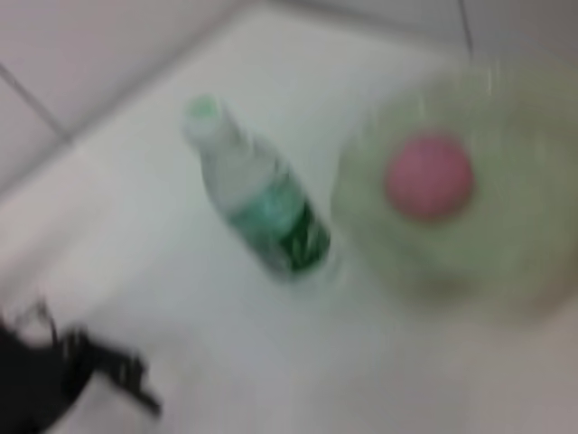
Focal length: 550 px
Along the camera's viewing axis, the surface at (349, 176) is 43 cm out.
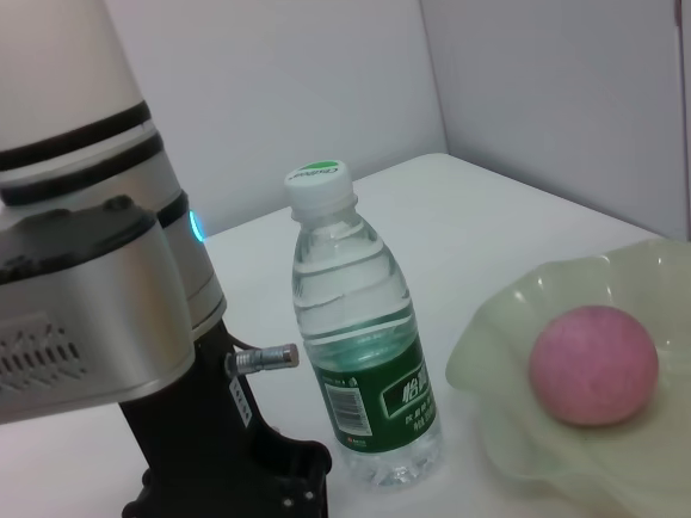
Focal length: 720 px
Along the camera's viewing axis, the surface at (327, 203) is 34 cm out.
